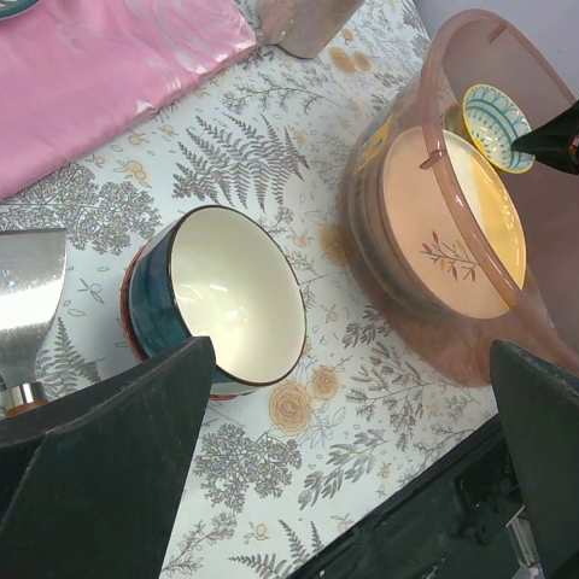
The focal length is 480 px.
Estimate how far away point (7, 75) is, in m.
0.309
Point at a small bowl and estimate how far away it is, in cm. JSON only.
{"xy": [493, 121], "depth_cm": 61.2}
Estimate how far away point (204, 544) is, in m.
0.305
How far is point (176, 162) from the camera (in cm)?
38.5
